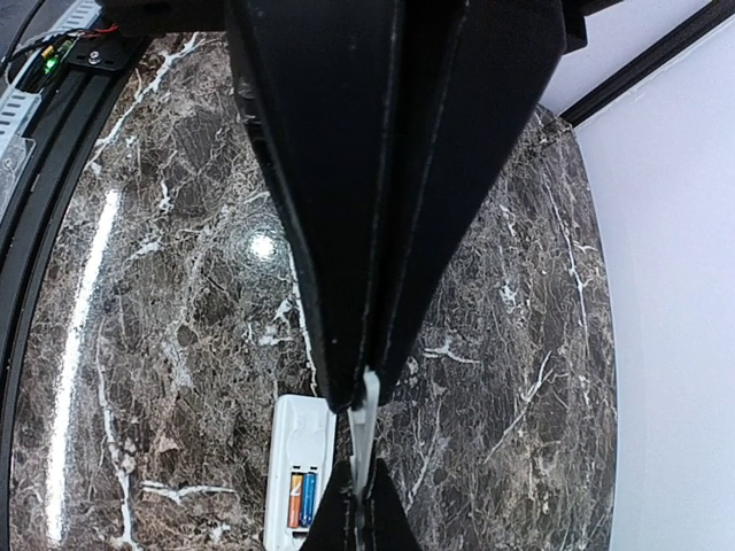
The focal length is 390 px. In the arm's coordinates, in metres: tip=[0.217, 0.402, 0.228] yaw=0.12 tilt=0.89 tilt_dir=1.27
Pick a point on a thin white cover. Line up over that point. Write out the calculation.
Thin white cover: pixel (363, 431)
Where the gripper would land: (236, 429)
Gap right in the picture ≈ -0.008 m (measured parallel to the ground, though from here the point appears right of the landing spot)
Gap up in the picture ≈ 0.013 m
Picture right, in the arm's axes = (cos(yaw), sin(yaw)) = (cos(0.12), sin(0.12)) = (0.993, 0.120)
Picture up, in the arm's axes = (-sin(yaw), cos(yaw)) = (-0.120, 0.993)
Move = gap right × picture right + gap up × picture up = -0.008 × (0.993, 0.120) + 0.013 × (-0.120, 0.993) = (-0.010, 0.012) m
New position = tip + move = (0.217, 0.402) + (-0.010, 0.012) = (0.207, 0.414) m
Distance to move = √((-0.010)² + 0.012²) = 0.016 m
Lined up already (within 0.02 m)? 0.016 < 0.02, so yes
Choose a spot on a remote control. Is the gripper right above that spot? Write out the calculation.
Remote control: pixel (301, 454)
Where the gripper would land: (236, 429)
Gap right in the picture ≈ 0.045 m
Gap up in the picture ≈ -0.017 m
Picture right, in the arm's axes = (cos(yaw), sin(yaw)) = (cos(0.12), sin(0.12)) = (0.993, 0.120)
Picture up, in the arm's axes = (-sin(yaw), cos(yaw)) = (-0.120, 0.993)
Move = gap right × picture right + gap up × picture up = 0.045 × (0.993, 0.120) + (-0.017) × (-0.120, 0.993) = (0.047, -0.011) m
New position = tip + move = (0.217, 0.402) + (0.047, -0.011) = (0.264, 0.391) m
Distance to move = √(0.047² + (-0.011)²) = 0.048 m
Lined up (within 0.02 m)? 0.048 ≥ 0.02, so no
